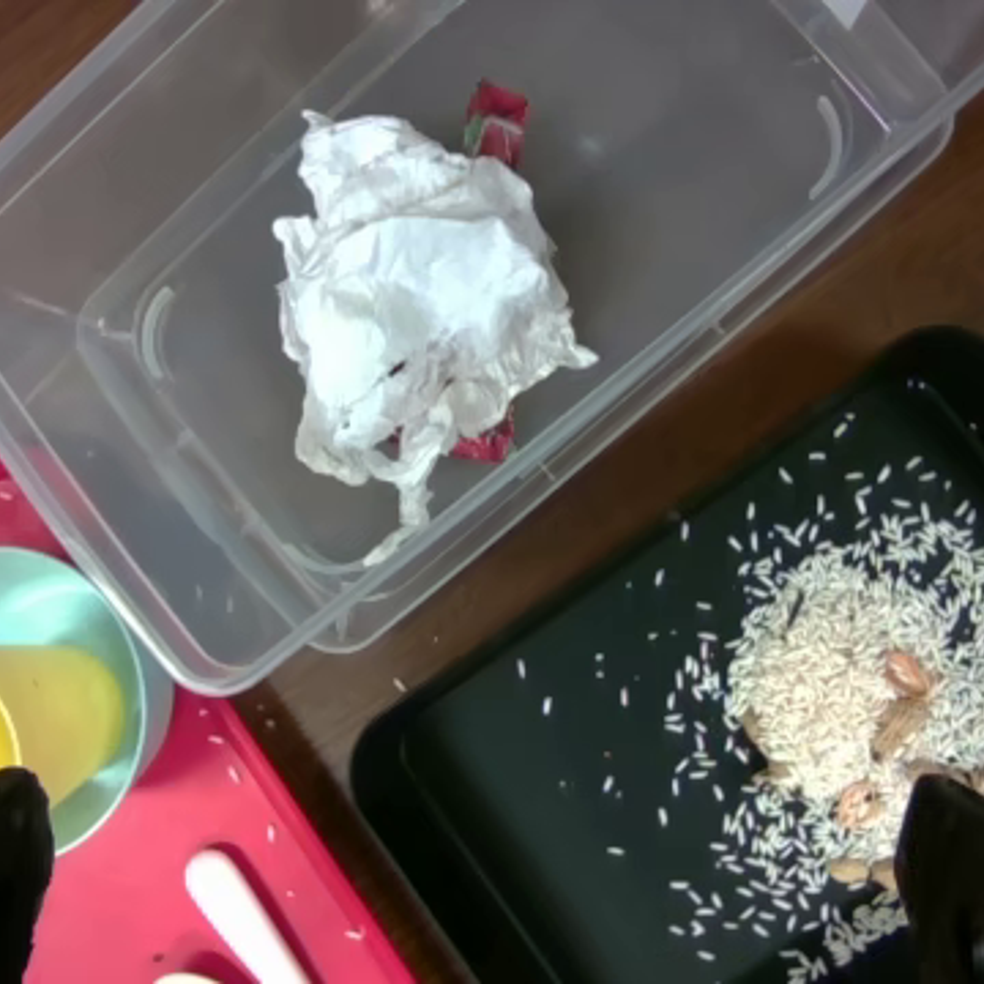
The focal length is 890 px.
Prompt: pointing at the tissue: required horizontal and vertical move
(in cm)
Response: Move 2.0 centimetres to the left and 0.3 centimetres up.

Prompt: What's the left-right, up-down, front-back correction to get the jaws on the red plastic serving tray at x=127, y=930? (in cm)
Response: 14.7 centimetres to the left, 25.2 centimetres down and 18.7 centimetres forward to get there.

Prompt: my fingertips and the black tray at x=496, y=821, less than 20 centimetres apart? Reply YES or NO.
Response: NO

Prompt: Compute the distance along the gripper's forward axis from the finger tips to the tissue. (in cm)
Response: About 24.1 centimetres along the axis.

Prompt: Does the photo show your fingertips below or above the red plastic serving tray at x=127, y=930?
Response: The fingertips appear above the red plastic serving tray at x=127, y=930 in the photo.

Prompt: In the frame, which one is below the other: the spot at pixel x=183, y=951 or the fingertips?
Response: In the frame, the spot at pixel x=183, y=951 is below the fingertips.

